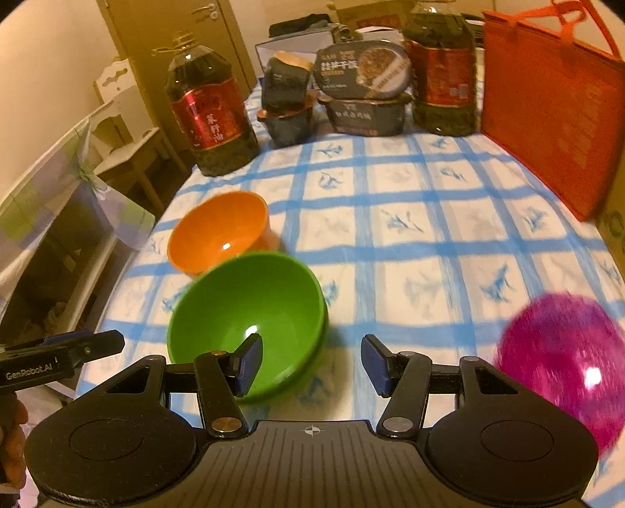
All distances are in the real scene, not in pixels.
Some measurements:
distance from pixel (219, 178) to pixel (106, 442) ... 64.9 cm
closer to camera (pixel (154, 410) vs pixel (269, 71)) ... Pixel (154, 410)
farther from viewpoint pixel (459, 374) vs pixel (435, 301) ... Pixel (435, 301)
pixel (219, 178) camera distance ... 62.1 cm
pixel (106, 442) distance from viewpoint ... 4.2 cm
camera-to-pixel (224, 307) distance ... 31.6 cm
